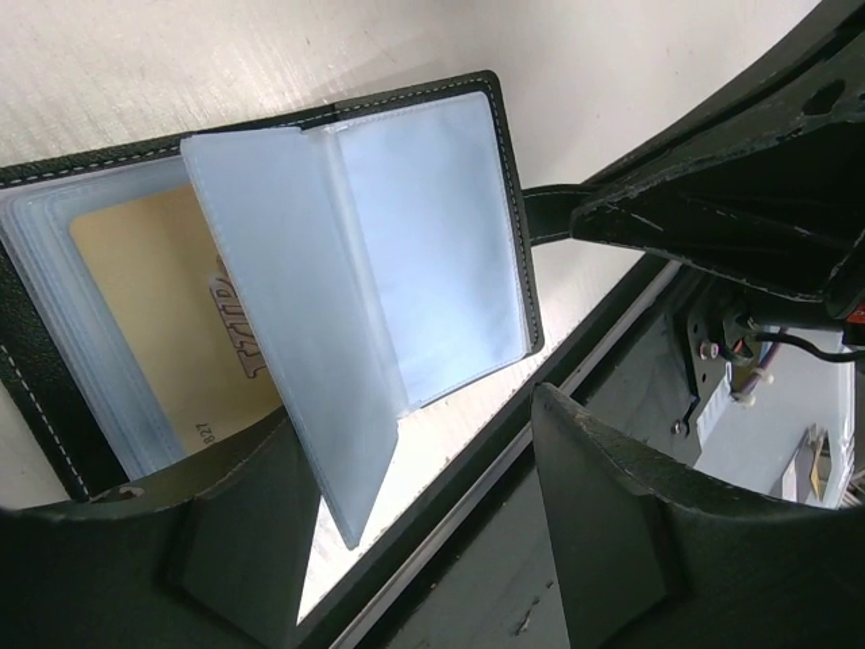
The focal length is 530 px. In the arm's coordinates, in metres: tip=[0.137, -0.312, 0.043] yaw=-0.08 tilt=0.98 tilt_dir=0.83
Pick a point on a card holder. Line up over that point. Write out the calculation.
Card holder: pixel (368, 217)
Going straight down, the gripper lands at: (384, 380)
Offset right in the image ≈ -0.002 m
Offset up in the image ≈ 0.049 m
Image right, in the arm's axes = (cos(yaw), sin(yaw)) = (cos(-0.08), sin(-0.08)) = (0.997, -0.080)
Image up, in the arm's axes = (-sin(yaw), cos(yaw)) = (0.080, 0.997)
Move = offset right × image right + offset up × image up = -0.002 × (0.997, -0.080) + 0.049 × (0.080, 0.997) = (0.002, 0.049) m
Goal = tip + move = (0.137, -0.312) + (0.002, 0.049) = (0.139, -0.263) m
Distance to move = √(0.002² + 0.049²) = 0.049 m
Lined up before moving (within 0.02 m)? 0.049 ≥ 0.02, so no
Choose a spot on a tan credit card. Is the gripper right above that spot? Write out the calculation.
Tan credit card: pixel (149, 249)
Going straight down, the gripper lands at: (384, 380)
Offset right in the image ≈ -0.061 m
Offset up in the image ≈ 0.040 m
Image right, in the arm's axes = (cos(yaw), sin(yaw)) = (cos(-0.08), sin(-0.08)) = (0.997, -0.080)
Image up, in the arm's axes = (-sin(yaw), cos(yaw)) = (0.080, 0.997)
Move = offset right × image right + offset up × image up = -0.061 × (0.997, -0.080) + 0.040 × (0.080, 0.997) = (-0.058, 0.045) m
Goal = tip + move = (0.137, -0.312) + (-0.058, 0.045) = (0.079, -0.267) m
Distance to move = √((-0.058)² + 0.045²) = 0.073 m
Lined up (within 0.02 m)? 0.073 ≥ 0.02, so no
